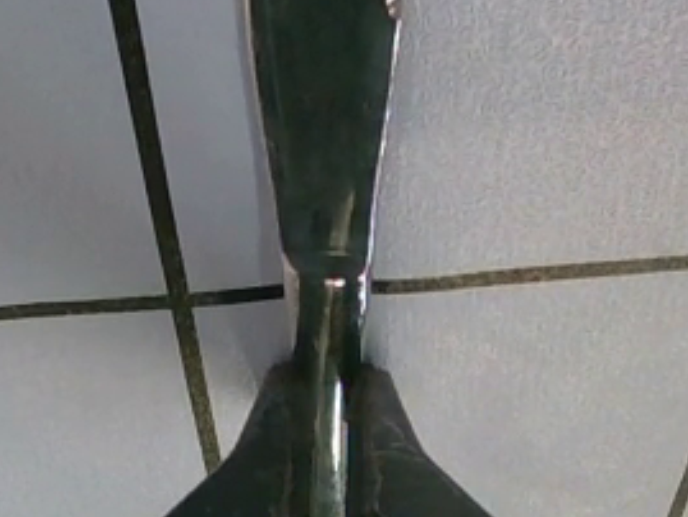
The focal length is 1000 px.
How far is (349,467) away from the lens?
104 millimetres

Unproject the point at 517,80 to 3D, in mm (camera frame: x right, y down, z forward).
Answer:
(20, -21, 116)

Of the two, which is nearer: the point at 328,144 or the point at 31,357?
the point at 328,144

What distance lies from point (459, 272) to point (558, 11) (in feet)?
0.132

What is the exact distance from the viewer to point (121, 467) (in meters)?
0.160

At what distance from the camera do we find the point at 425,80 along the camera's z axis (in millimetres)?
115

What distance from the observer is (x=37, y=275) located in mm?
131

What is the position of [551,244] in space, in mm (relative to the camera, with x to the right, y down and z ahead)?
(28, -2, 134)

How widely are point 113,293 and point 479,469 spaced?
0.071 metres

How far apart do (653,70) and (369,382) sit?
0.179 ft

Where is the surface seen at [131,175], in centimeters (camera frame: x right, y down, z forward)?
(-2.6, -1.0, 12.0)

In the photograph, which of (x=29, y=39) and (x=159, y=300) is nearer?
(x=29, y=39)

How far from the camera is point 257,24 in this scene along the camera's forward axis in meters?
0.104

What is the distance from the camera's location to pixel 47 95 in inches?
4.42

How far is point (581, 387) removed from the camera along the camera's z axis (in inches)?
6.15

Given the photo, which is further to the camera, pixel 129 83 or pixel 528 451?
pixel 528 451

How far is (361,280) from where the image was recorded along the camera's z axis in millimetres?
126

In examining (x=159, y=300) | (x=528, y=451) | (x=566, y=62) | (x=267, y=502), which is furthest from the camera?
(x=528, y=451)

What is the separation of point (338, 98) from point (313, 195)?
0.013 metres

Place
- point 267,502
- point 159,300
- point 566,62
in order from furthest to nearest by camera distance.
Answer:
point 159,300, point 566,62, point 267,502

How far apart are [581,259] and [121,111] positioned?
2.54 inches

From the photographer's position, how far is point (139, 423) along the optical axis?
0.153 m

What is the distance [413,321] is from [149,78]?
53mm
